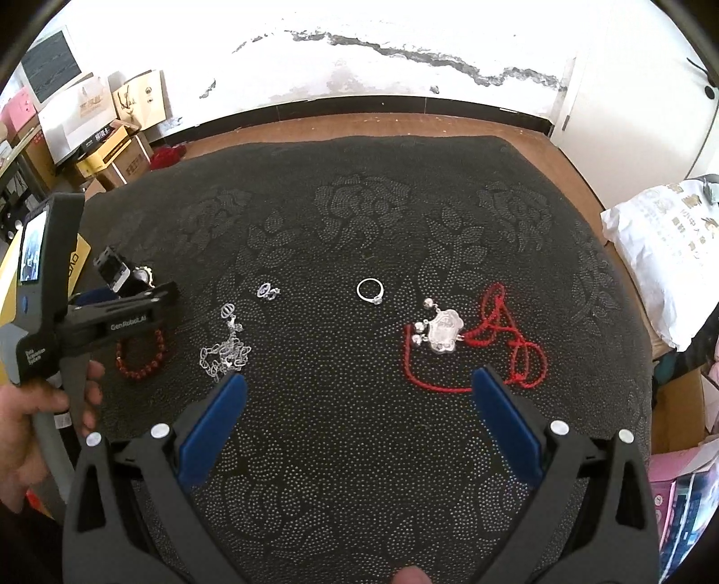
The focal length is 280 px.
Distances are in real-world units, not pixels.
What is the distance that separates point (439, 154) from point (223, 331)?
0.30 metres

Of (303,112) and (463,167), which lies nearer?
(463,167)

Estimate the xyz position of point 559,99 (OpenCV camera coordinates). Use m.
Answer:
(1.122, -1.107, 0.959)

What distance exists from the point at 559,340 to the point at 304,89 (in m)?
1.50

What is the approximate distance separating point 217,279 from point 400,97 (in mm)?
1411

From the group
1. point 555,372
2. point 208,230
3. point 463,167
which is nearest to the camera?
point 555,372

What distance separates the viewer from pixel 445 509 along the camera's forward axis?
12.5 centimetres

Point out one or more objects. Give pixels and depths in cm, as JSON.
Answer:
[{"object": "silver pendant", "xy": [443, 335], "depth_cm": 17.9}]

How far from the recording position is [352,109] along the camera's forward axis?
122.0 cm

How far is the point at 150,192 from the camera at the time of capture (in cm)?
29.4

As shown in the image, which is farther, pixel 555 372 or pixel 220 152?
pixel 220 152

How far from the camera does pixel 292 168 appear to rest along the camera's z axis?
28.4 cm

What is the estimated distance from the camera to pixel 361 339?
0.604 ft

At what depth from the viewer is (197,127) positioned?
1.19 metres

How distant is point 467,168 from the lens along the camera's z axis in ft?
0.92

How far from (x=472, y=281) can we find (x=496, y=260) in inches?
1.35

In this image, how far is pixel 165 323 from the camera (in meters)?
0.19

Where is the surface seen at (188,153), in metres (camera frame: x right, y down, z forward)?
(-0.999, -0.809, 1.198)
